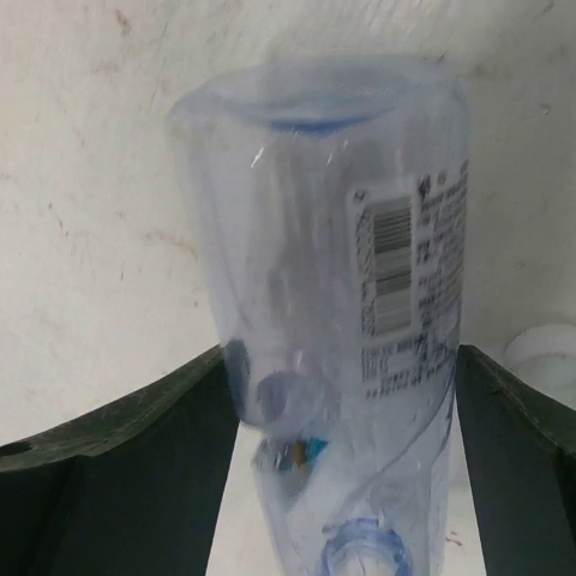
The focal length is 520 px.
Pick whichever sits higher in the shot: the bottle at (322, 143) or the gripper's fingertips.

the bottle at (322, 143)

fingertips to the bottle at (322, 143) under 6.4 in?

yes

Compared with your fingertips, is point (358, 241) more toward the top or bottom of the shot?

top

